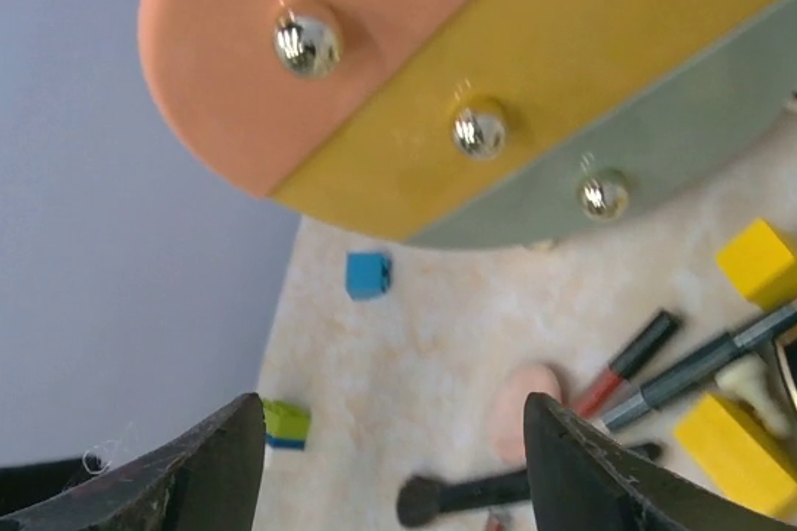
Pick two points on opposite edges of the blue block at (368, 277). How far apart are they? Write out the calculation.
Actual size ≈ 3.7 cm
Edges: (368, 252), (368, 299)
Apparent size = 299 - 252 = 47 px
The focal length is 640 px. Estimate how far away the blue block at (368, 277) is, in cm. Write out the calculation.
Distance = focal length × actual size / apparent size = 640 × 3.7 / 47 = 50.4 cm
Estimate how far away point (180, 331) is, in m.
0.683
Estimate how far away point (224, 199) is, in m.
0.681
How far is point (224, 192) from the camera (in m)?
0.680
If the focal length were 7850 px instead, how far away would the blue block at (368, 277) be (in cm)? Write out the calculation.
Distance = focal length × actual size / apparent size = 7850 × 3.7 / 47 = 618.0 cm
